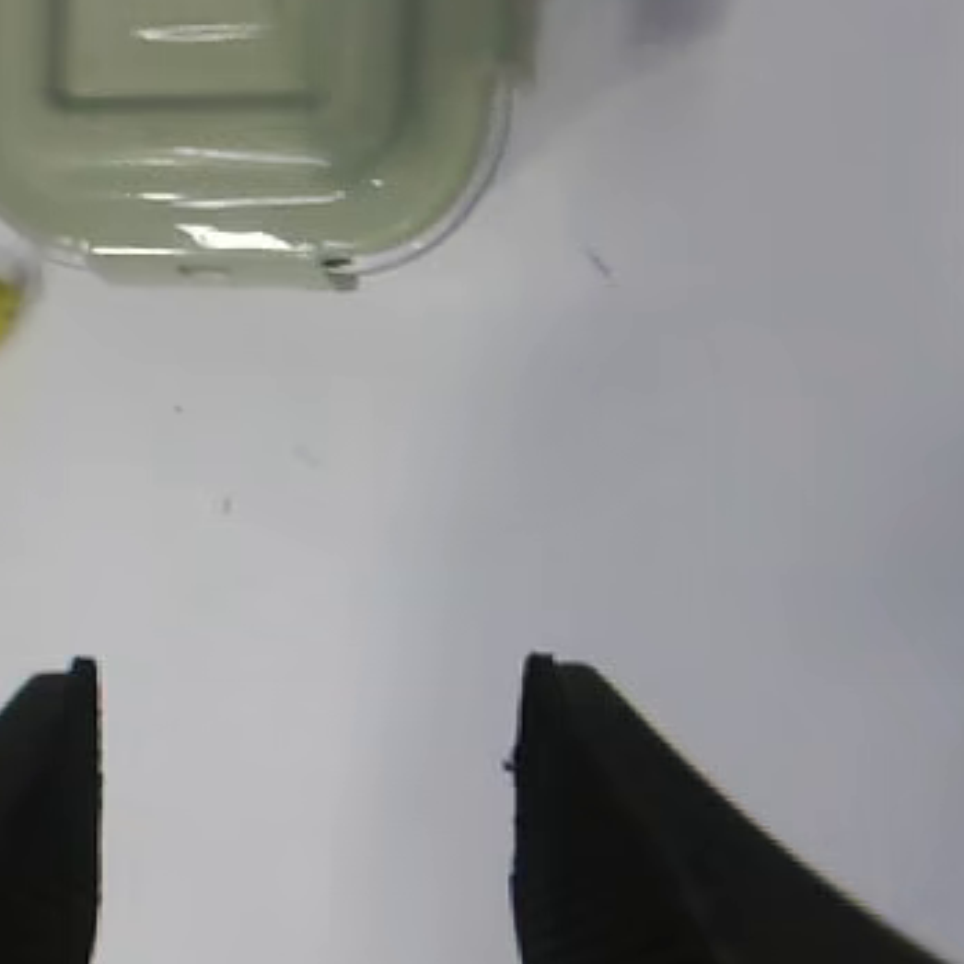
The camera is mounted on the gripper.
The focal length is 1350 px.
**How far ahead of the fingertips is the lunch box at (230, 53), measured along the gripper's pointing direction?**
About 0.135 m

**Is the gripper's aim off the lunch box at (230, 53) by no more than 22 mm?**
Nope

